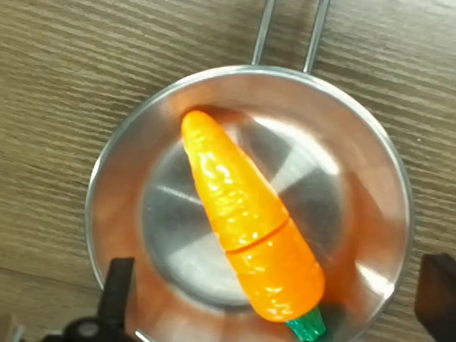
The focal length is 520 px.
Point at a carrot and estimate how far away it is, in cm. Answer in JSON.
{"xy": [241, 212], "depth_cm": 21.3}
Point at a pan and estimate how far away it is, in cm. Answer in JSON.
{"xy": [115, 205], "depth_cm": 23.3}
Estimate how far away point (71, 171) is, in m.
0.25
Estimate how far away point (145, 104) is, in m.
0.21
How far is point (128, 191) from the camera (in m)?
0.23
